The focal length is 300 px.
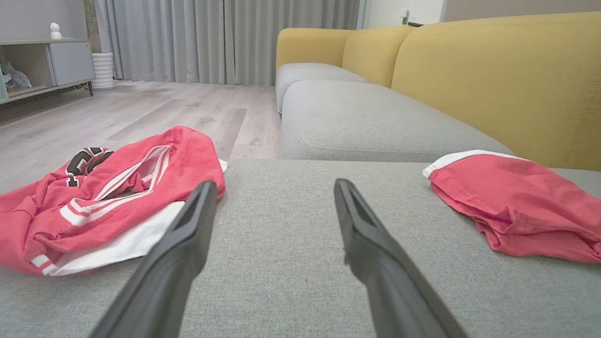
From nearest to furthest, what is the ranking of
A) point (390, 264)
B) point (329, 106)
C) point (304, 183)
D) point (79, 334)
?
point (390, 264), point (79, 334), point (304, 183), point (329, 106)

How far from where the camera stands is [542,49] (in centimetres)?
77.8

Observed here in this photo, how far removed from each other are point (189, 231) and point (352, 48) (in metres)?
2.671

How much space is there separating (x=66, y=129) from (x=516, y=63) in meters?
2.214

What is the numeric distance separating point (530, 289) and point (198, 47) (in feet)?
12.564

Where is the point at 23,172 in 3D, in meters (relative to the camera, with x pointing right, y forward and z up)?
(-1.193, 1.141, -0.018)

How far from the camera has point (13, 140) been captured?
1451 millimetres

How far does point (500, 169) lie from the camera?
360mm

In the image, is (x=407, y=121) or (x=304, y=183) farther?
(x=407, y=121)

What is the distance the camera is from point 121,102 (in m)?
2.382

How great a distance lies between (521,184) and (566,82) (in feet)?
1.907

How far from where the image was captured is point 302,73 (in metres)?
1.977

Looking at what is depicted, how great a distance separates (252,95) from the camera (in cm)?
305.7

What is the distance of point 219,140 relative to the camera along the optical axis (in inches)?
65.68

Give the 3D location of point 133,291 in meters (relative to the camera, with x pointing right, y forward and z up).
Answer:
(-0.035, 0.060, -0.026)

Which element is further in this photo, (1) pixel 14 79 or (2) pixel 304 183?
(1) pixel 14 79

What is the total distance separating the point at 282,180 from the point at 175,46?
12.053 feet

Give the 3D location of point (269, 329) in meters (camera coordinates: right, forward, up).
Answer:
(-0.022, 0.204, -0.112)

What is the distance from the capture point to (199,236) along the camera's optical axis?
8.0cm

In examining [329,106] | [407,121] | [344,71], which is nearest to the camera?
[407,121]

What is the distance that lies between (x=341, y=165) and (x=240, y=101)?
2.410 m

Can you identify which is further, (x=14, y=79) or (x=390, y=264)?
(x=14, y=79)

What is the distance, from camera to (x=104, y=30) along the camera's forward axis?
3.240 meters
